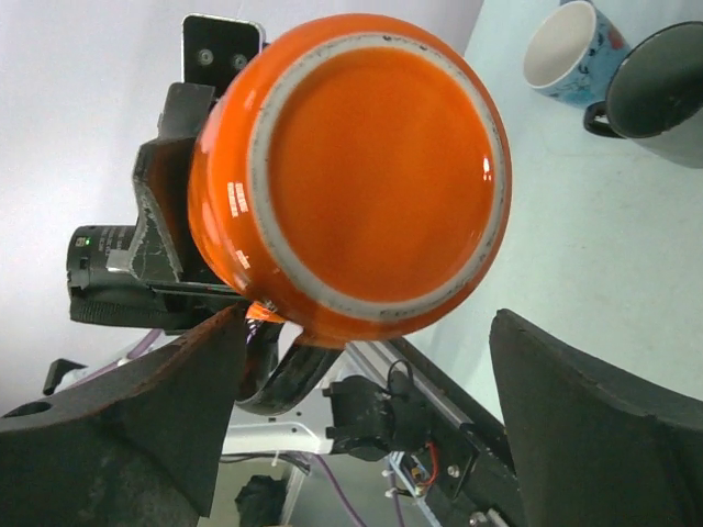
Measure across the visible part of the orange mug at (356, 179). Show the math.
Actual size: about 7.9 cm
Edges: (227, 283), (480, 81)
Size in the image = sqrt((480 - 227)^2 + (283 - 81)^2) = 324 px
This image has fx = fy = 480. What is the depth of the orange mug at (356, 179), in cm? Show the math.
Distance = focal length * actual size / size in the image = 480 * 7.9 / 324 = 11.7 cm
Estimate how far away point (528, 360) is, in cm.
11.4
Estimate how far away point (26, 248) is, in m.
0.646
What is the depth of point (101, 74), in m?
0.624
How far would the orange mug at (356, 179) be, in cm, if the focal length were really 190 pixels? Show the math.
Distance = focal length * actual size / size in the image = 190 * 7.9 / 324 = 4.6 cm
